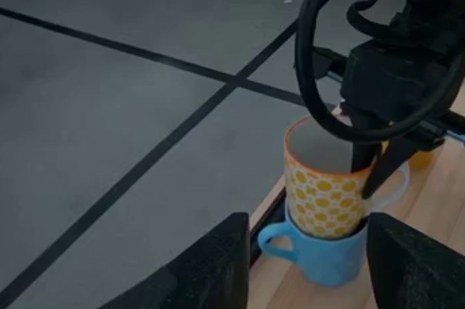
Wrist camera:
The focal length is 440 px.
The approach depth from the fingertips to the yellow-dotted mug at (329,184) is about 22.8 cm.
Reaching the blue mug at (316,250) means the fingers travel 2.7 cm to the right, 16.7 cm down and 26.6 cm forward.
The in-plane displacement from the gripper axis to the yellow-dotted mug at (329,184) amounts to 3.1 cm to the right and 8.2 cm down.
